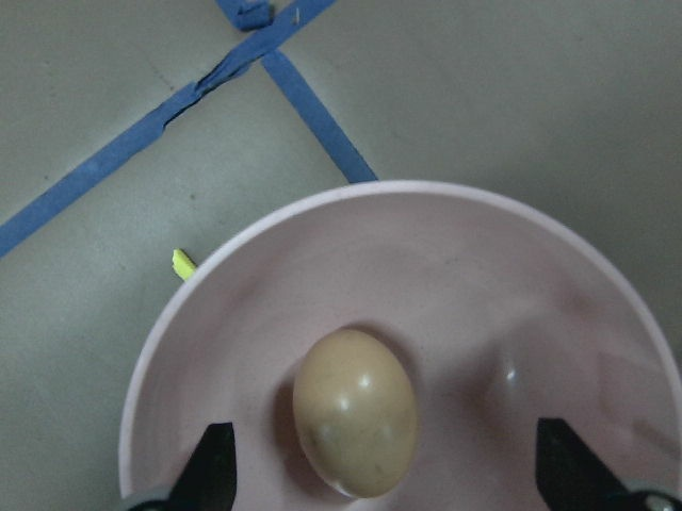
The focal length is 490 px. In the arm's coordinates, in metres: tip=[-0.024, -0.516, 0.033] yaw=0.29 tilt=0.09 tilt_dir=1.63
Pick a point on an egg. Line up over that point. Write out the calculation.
Egg: at (354, 425)
Spot straight below the gripper: (381, 432)
Offset right in the picture ≈ -0.009 m
Offset up in the picture ≈ 0.003 m
Picture right, in the arm's axes = (cos(yaw), sin(yaw)) = (cos(0.29), sin(0.29)) = (0.958, 0.286)
Picture up, in the arm's axes = (-sin(yaw), cos(yaw)) = (-0.286, 0.958)
Move = offset right * picture right + offset up * picture up = -0.009 * (0.958, 0.286) + 0.003 * (-0.286, 0.958) = (-0.009, 0.000) m
New position = tip + move = (-0.024, -0.516) + (-0.009, 0.000) = (-0.033, -0.516) m
Length of the move = sqrt((-0.009)^2 + 0.000^2) = 0.009 m
Already lined up (within 0.02 m)? 0.009 < 0.02, so yes
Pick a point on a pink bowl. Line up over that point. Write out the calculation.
Pink bowl: at (480, 265)
Spot straight below the gripper: (381, 432)
Offset right in the picture ≈ 0.034 m
Offset up in the picture ≈ 0.055 m
Picture right, in the arm's axes = (cos(yaw), sin(yaw)) = (cos(0.29), sin(0.29)) = (0.958, 0.286)
Picture up, in the arm's axes = (-sin(yaw), cos(yaw)) = (-0.286, 0.958)
Move = offset right * picture right + offset up * picture up = 0.034 * (0.958, 0.286) + 0.055 * (-0.286, 0.958) = (0.017, 0.062) m
New position = tip + move = (-0.024, -0.516) + (0.017, 0.062) = (-0.007, -0.454) m
Length of the move = sqrt(0.017^2 + 0.062^2) = 0.064 m
Already lined up (within 0.02 m)? 0.064 >= 0.02, so no
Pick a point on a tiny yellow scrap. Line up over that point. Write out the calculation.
Tiny yellow scrap: at (185, 263)
Spot straight below the gripper: (381, 432)
Offset right in the picture ≈ -0.072 m
Offset up in the picture ≈ 0.056 m
Picture right, in the arm's axes = (cos(yaw), sin(yaw)) = (cos(0.29), sin(0.29)) = (0.958, 0.286)
Picture up, in the arm's axes = (-sin(yaw), cos(yaw)) = (-0.286, 0.958)
Move = offset right * picture right + offset up * picture up = -0.072 * (0.958, 0.286) + 0.056 * (-0.286, 0.958) = (-0.085, 0.033) m
New position = tip + move = (-0.024, -0.516) + (-0.085, 0.033) = (-0.109, -0.483) m
Length of the move = sqrt((-0.085)^2 + 0.033^2) = 0.091 m
Already lined up (within 0.02 m)? 0.091 >= 0.02, so no
